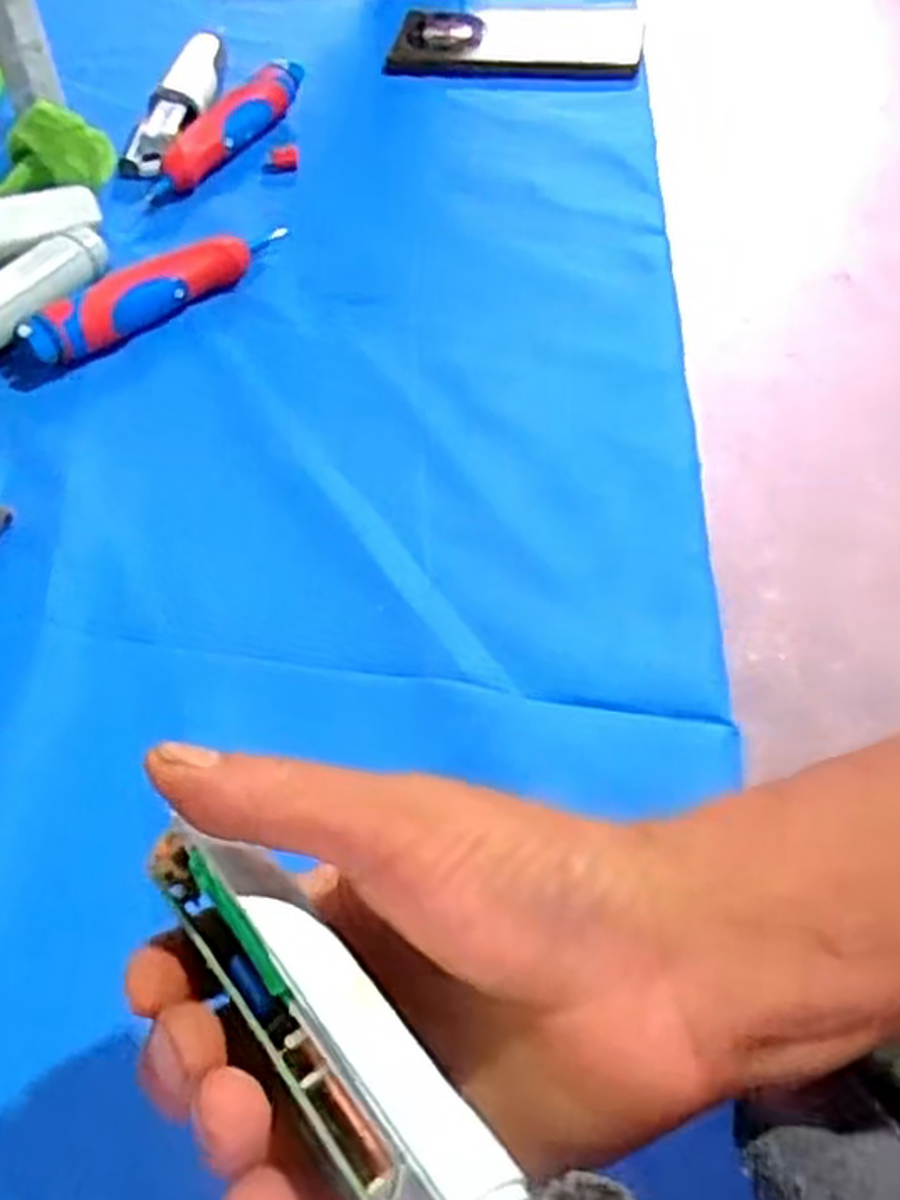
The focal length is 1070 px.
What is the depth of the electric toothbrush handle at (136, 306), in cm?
55.3
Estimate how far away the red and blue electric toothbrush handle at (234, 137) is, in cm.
64.6
